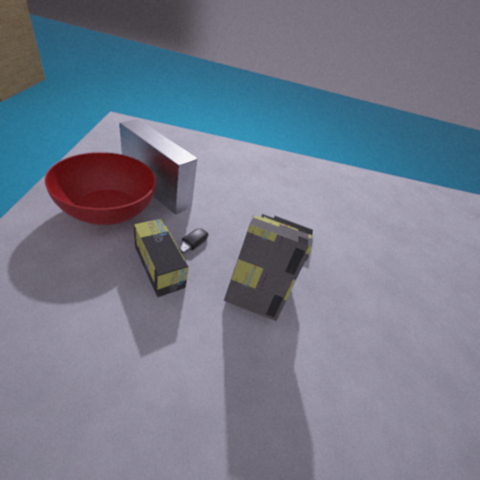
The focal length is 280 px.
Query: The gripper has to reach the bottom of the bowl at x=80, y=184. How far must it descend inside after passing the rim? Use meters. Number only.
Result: 0.038
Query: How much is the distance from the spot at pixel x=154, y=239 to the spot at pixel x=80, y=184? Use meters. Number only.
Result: 0.136
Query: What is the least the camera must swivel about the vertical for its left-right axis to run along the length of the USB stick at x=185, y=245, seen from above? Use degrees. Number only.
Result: 54
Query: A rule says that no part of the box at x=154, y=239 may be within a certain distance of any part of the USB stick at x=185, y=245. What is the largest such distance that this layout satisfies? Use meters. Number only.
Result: 0.010
